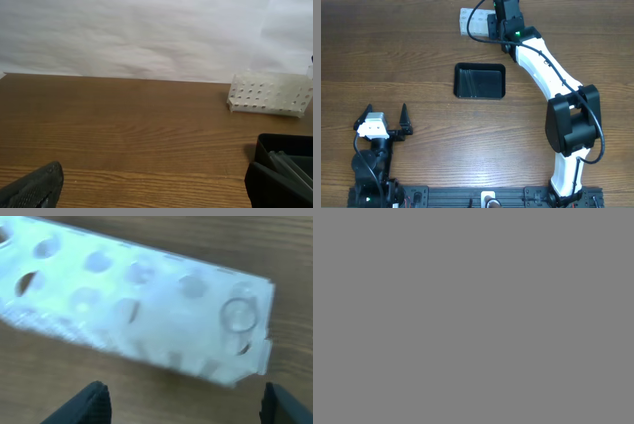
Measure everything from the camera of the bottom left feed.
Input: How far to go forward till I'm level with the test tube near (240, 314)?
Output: Roughly 8 cm.
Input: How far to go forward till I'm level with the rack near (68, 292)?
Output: Roughly 9 cm.
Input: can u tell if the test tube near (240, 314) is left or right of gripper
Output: Right, as far as I can tell.
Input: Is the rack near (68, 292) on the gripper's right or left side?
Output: Easy: left.
